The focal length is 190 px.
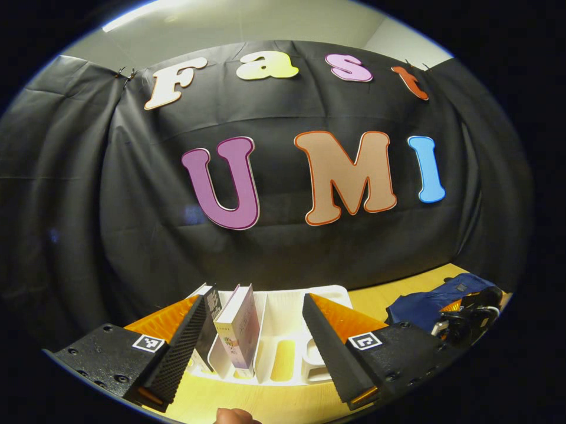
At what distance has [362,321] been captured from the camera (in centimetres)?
9.2

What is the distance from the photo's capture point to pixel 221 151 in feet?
1.568

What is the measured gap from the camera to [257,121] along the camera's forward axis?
0.551 m

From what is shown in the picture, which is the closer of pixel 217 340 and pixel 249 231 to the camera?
pixel 217 340

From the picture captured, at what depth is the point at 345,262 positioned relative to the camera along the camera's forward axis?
616 mm

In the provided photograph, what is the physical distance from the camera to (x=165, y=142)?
1.851 ft

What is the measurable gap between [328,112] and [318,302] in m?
0.644

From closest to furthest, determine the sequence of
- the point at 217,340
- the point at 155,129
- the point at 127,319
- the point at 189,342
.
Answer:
1. the point at 189,342
2. the point at 217,340
3. the point at 127,319
4. the point at 155,129

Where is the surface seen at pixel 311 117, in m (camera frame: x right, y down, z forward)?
(0.107, -0.355, 0.554)

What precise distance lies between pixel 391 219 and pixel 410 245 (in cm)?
16.8

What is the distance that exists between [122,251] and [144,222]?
146 millimetres

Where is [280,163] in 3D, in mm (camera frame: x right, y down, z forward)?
(-3, -168, 558)

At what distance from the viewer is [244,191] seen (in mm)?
498

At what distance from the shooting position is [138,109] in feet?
1.710

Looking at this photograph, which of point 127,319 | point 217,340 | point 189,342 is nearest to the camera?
point 189,342

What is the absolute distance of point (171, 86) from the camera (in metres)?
0.546

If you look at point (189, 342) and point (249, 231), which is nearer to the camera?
point (189, 342)

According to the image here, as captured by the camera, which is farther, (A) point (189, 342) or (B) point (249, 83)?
(B) point (249, 83)

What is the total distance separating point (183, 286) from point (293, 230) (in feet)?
1.614

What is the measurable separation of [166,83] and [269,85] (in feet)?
1.613

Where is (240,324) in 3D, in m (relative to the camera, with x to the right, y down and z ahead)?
(-0.061, 0.210, 0.253)

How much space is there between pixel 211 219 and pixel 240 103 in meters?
0.478

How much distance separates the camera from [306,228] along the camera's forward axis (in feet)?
1.936
